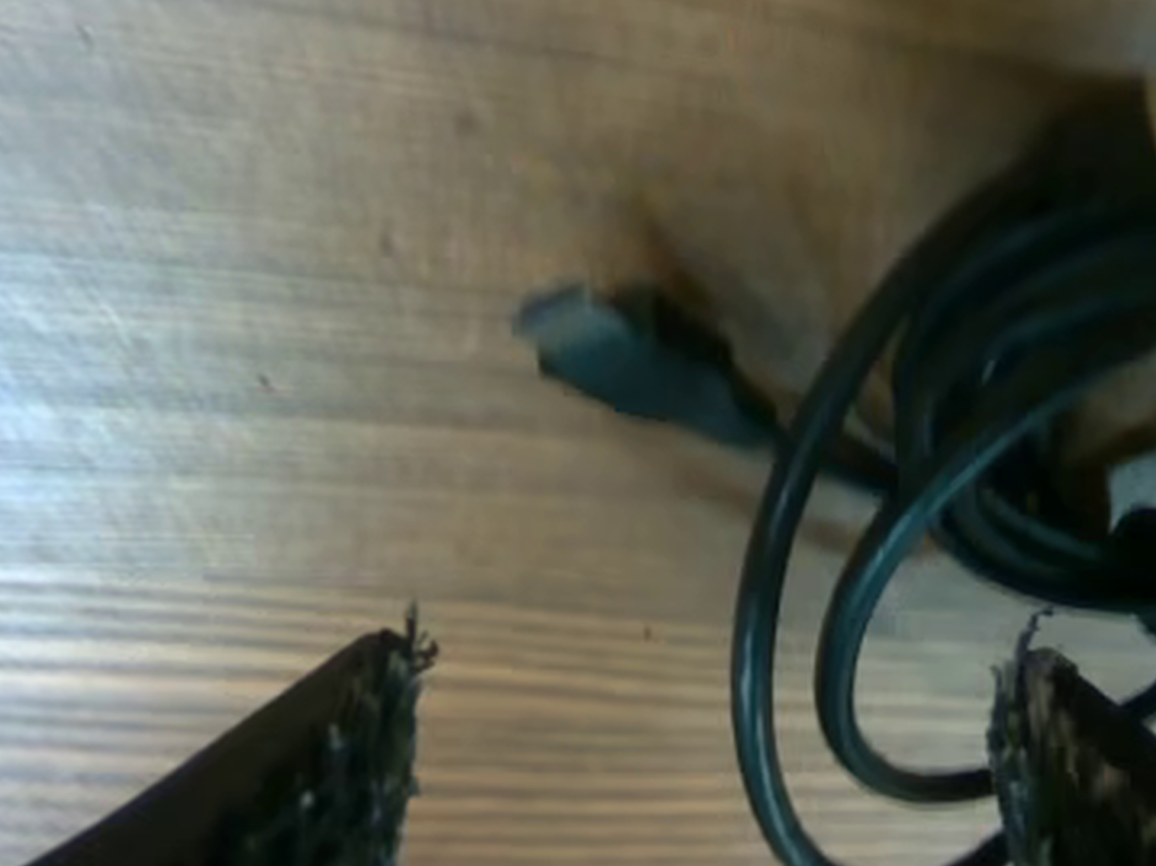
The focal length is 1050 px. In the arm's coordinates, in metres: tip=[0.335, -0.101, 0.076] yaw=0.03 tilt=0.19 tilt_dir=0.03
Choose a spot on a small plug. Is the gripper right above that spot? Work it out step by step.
Small plug: pixel (629, 349)
Where the gripper would land: (623, 332)
Offset right in the image ≈ 0.001 m
Offset up in the image ≈ -0.003 m
Image right, in the arm's axes = (cos(yaw), sin(yaw)) = (cos(0.03), sin(0.03)) = (1.000, 0.030)
Image up, in the arm's axes = (-sin(yaw), cos(yaw)) = (-0.030, 1.000)
Move = offset right × image right + offset up × image up = 0.001 × (1.000, 0.030) + (-0.003) × (-0.030, 1.000) = (0.001, -0.003) m
Target = tip + move = (0.335, -0.101) + (0.001, -0.003) = (0.336, -0.104) m
Distance to move = √(0.001² + (-0.003)²) = 0.003 m
Lined up (within 0.02 m)? 0.003 < 0.02, so yes
